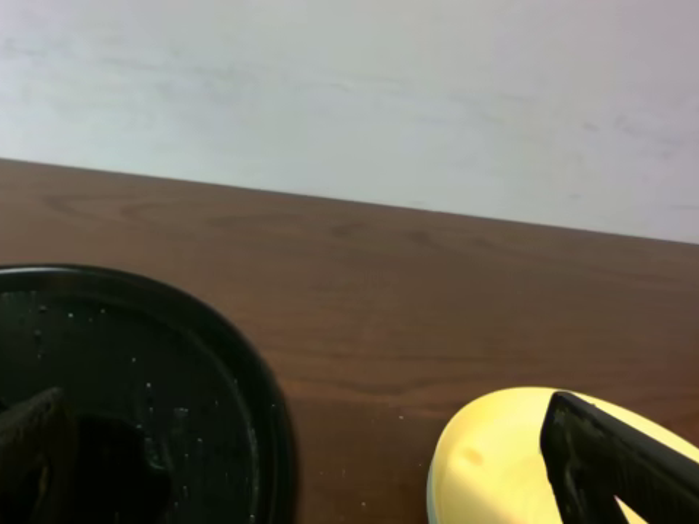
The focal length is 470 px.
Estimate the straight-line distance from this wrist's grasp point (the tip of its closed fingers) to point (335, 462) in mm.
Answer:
209

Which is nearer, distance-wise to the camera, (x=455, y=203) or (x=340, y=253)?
(x=340, y=253)

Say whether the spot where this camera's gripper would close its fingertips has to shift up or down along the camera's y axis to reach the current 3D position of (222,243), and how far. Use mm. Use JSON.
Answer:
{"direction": "up", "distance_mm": 53}

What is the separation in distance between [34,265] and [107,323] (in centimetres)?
8.5

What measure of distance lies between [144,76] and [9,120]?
19.7 cm

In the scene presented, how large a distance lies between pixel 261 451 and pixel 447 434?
0.362 ft

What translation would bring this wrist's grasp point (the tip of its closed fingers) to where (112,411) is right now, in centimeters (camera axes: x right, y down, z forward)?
(-13.8, 5.9, 18.7)

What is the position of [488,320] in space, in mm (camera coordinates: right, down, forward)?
(124, 53, 439)

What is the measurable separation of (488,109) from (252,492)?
0.493 meters

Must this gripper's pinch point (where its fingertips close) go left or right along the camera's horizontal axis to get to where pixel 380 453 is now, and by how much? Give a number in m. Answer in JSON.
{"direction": "right", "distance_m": 0.029}

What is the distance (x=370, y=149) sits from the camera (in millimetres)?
590

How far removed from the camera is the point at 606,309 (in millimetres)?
489

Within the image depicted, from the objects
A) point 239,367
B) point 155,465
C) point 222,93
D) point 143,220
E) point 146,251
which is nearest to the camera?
point 155,465

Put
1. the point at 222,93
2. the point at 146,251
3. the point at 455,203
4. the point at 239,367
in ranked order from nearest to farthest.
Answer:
the point at 239,367, the point at 146,251, the point at 222,93, the point at 455,203

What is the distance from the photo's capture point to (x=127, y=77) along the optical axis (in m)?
0.534

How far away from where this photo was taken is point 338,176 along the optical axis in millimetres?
604

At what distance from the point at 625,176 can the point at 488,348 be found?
35.8 cm

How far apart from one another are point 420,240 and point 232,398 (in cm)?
31.9

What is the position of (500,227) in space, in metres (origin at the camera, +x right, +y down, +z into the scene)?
(0.191, -0.044, 0.626)

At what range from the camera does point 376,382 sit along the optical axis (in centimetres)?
34.8

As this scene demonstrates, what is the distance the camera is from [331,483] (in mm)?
271

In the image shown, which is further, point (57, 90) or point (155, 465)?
point (57, 90)

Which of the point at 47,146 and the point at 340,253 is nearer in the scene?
the point at 340,253

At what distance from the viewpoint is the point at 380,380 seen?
0.351 meters

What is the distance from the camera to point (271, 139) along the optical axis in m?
0.576

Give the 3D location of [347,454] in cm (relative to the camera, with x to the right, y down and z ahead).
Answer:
(-0.2, 11.8, 29.0)

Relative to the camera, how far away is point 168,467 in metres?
0.257
